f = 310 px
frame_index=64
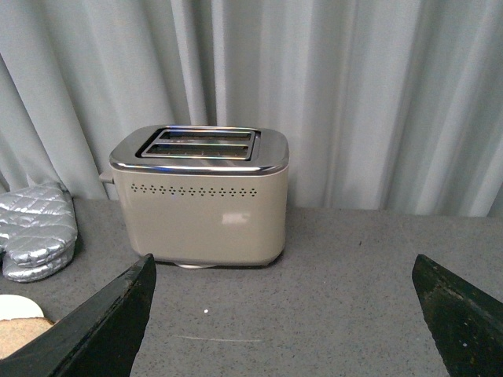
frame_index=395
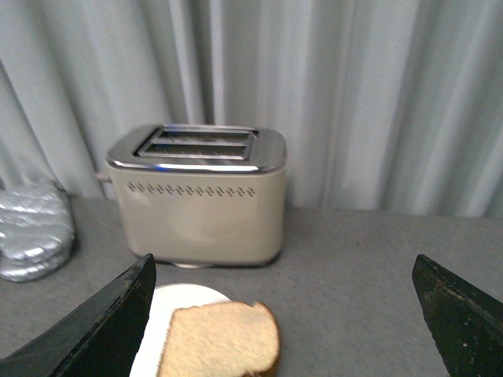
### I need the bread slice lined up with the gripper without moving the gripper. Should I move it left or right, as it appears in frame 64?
Right

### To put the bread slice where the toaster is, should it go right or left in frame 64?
Right

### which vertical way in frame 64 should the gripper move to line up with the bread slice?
Down

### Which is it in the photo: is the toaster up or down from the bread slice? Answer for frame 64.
Up

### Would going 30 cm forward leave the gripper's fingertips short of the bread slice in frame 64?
No

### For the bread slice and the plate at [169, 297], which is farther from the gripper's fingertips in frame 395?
The plate

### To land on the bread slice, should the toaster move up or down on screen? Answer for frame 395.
Down

